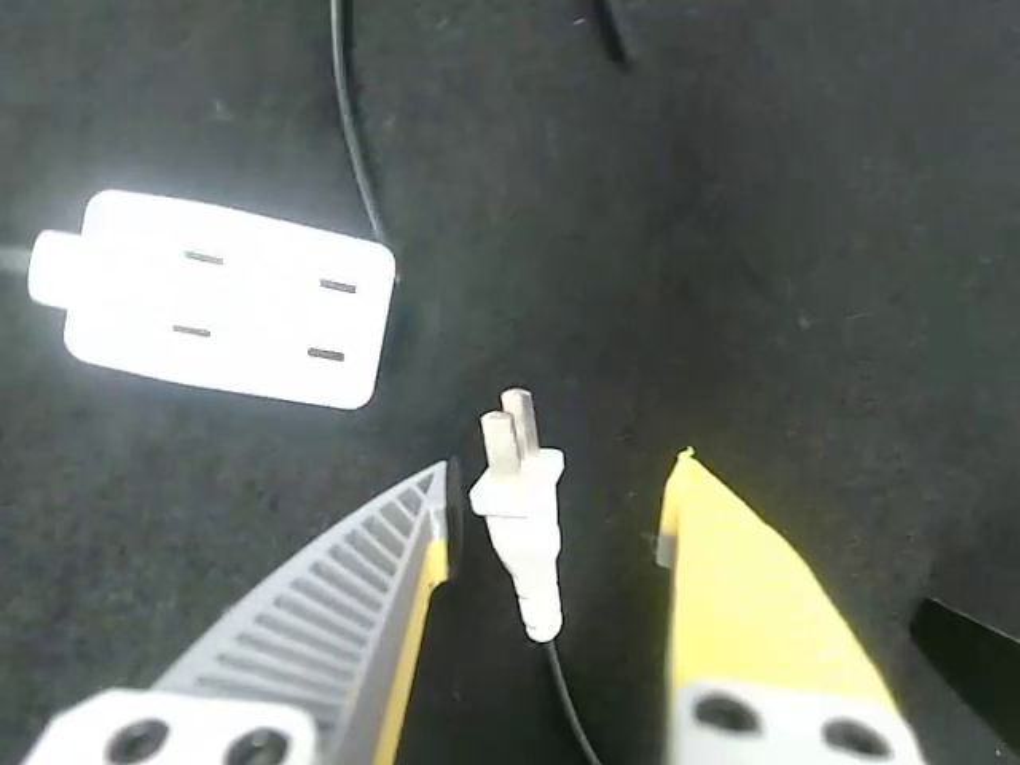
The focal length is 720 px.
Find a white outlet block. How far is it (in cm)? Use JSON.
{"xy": [223, 319], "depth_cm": 12.1}
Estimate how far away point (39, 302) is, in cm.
12.8
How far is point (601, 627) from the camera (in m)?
0.168
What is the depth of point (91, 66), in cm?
12.8
